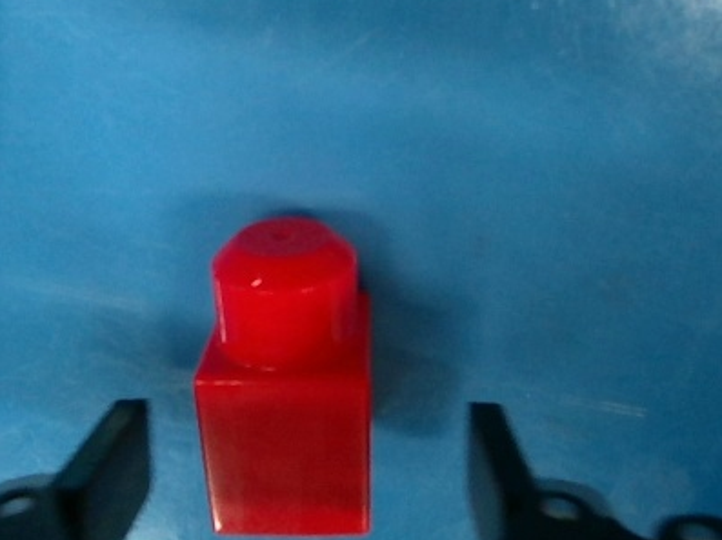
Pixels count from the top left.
Prompt: For a straight-on approach to the upright red block at (286, 384), what lateral and vertical repositioning does the gripper need first in cm? Format: JSON Use signs: + is right and up.
Response: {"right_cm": -0.1, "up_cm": 3.1}

Prompt: Can you tell how far the upright red block at (286, 384) is from the camera in cm? Format: JSON
Response: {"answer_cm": 12.5}

